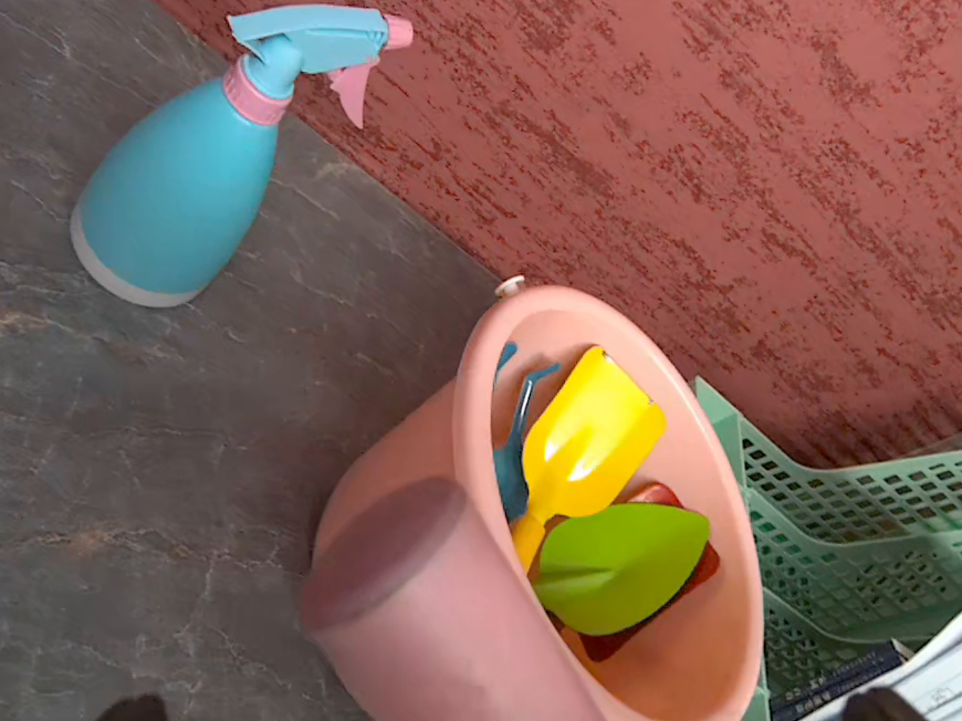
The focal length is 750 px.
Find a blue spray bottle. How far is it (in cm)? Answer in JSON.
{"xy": [169, 204], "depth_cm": 38.2}
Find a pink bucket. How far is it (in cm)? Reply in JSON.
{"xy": [670, 691], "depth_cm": 36.9}
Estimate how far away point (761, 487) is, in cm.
78.0
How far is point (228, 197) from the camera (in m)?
0.39
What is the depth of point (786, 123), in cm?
58.4
